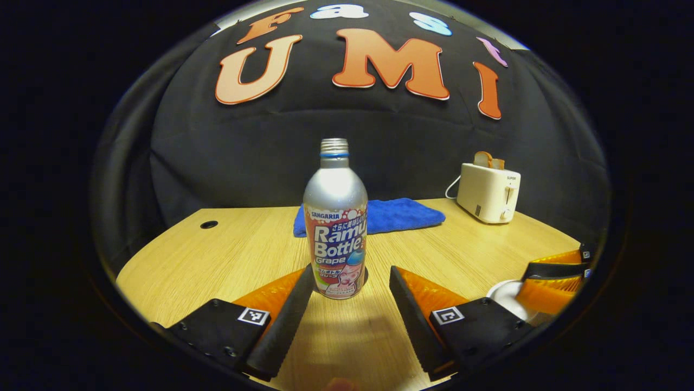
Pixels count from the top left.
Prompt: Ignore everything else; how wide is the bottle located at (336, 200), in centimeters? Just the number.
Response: 5.4

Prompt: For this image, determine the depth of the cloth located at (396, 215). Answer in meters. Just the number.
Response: 0.379

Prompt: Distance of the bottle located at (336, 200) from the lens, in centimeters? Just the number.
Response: 13.5

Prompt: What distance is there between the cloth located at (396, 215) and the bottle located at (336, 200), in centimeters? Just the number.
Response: 27.5

